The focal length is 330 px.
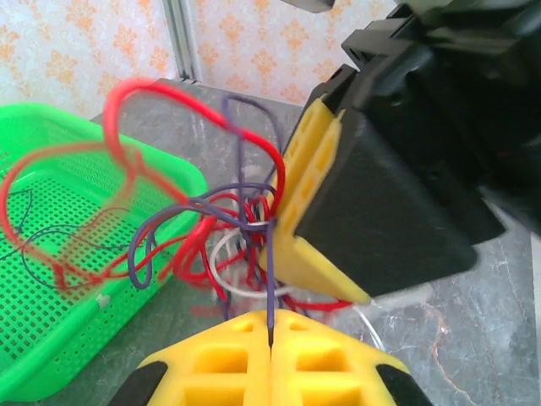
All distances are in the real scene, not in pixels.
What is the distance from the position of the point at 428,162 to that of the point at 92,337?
0.28 meters

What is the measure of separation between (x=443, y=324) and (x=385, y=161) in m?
0.29

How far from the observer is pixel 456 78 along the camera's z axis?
0.08 m

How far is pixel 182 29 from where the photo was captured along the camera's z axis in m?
0.71

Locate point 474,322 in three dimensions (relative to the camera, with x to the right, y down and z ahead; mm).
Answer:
(196, 112, 309)

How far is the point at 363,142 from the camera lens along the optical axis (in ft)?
0.27

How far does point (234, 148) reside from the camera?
526 mm

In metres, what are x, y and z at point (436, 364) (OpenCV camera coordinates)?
(0.147, 0.138, 0.284)

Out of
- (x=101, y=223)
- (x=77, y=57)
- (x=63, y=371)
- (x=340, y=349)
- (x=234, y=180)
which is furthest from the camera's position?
(x=77, y=57)

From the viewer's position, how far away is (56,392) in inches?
10.69

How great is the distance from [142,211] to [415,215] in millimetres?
371

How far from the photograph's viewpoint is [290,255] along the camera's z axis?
0.10 m

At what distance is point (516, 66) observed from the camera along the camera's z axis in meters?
0.06

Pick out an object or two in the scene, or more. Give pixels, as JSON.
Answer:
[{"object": "cables", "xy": [241, 216]}]

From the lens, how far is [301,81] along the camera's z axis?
68.3 cm

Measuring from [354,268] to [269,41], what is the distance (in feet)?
2.16

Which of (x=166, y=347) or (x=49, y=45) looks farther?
(x=49, y=45)

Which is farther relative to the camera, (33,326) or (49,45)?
(49,45)
